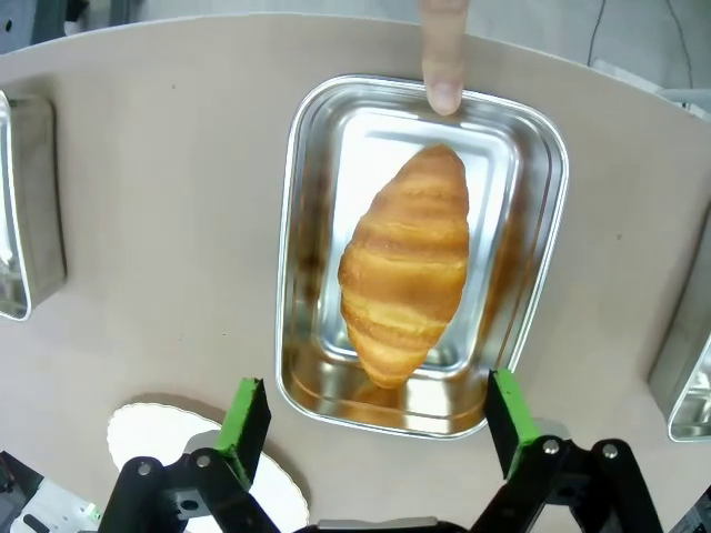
(1) Need the bread's length. Measure in cm. Tell me briefly.
Solution: The longest side of the bread is approximately 12.6 cm.
(2) Can you estimate how wide the bread actually is, in cm? Tell me briefly.
Solution: The bread measures 6.4 cm across.
(3) Distance from camera: which is greater, the white plate or the bread? Tell me briefly.
Solution: For the white plate versus the bread, the deeper object is the white plate.
